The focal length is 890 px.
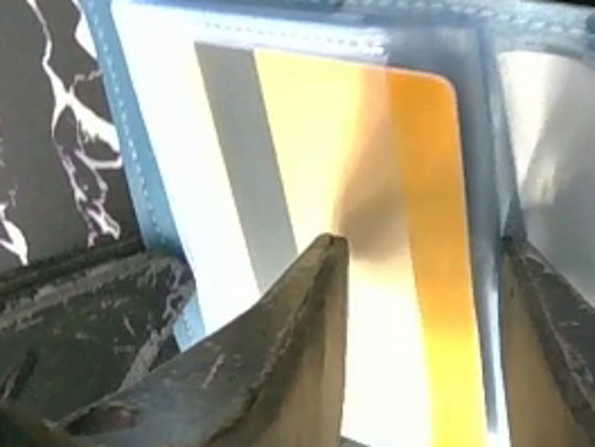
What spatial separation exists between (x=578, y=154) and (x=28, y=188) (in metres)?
0.153

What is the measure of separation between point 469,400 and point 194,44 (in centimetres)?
7.9

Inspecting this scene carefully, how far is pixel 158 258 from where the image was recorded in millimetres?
193

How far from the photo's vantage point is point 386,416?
0.176m

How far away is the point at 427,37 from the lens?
0.125 m

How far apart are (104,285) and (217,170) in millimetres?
38

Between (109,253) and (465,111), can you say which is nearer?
(465,111)

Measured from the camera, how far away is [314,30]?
0.134 m

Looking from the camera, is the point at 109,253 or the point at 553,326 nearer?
the point at 553,326

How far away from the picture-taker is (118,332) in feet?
0.626

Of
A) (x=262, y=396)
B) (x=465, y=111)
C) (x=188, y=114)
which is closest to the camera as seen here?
(x=262, y=396)

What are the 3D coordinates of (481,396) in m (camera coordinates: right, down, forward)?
(0.033, 0.031, 0.157)

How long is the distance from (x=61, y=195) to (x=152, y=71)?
0.244 feet

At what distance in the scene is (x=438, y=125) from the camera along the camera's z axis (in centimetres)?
13.0

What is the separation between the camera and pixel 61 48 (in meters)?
0.194

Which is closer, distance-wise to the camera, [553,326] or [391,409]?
[553,326]

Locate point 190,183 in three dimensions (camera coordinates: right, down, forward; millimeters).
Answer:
(-20, -8, 174)

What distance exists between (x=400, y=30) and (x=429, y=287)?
4.6 cm

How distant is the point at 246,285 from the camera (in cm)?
18.1

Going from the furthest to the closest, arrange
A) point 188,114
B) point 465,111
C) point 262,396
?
point 188,114 → point 465,111 → point 262,396

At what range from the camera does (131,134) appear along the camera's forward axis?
18.1 cm

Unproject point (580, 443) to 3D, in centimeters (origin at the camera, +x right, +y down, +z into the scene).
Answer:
(2.2, 1.8, 6.9)
